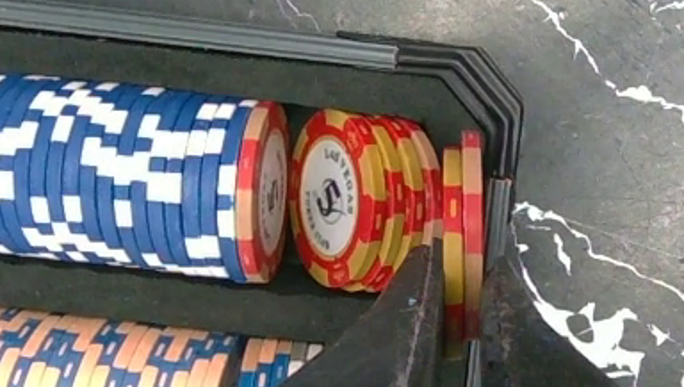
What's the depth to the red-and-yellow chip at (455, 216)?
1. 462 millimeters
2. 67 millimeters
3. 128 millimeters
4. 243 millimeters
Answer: 3.
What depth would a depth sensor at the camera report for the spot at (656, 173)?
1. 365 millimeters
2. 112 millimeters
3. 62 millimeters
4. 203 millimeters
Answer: 4.
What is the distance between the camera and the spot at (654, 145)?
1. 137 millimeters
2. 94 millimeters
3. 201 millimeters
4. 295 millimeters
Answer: 3.
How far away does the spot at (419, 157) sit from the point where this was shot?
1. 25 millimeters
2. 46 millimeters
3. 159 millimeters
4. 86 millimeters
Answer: 3.
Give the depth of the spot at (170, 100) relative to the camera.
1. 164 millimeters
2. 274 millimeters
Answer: 1.
